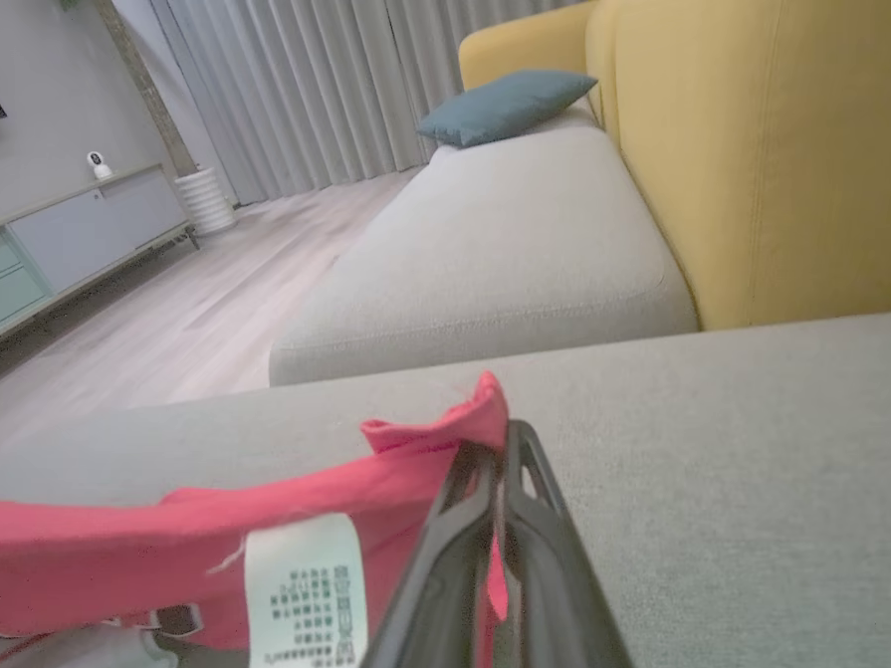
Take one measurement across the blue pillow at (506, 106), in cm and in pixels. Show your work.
Actual span ≈ 51.8 cm
Opposite edges: (432, 137), (584, 75)
Span in pixels = √((584 - 432)² + (137 - 75)²) = 164 px
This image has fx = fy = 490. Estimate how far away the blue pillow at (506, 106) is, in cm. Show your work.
Distance from the camera = focal length · actual span / span in pixels = 490 · 51.8 / 164 = 154.8 cm
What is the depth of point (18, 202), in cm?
221.3
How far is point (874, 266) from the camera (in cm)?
42.8
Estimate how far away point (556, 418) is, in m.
0.325
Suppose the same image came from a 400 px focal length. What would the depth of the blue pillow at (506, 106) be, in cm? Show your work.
Distance from the camera = focal length · actual span / span in pixels = 400 · 51.8 / 164 = 126.3 cm
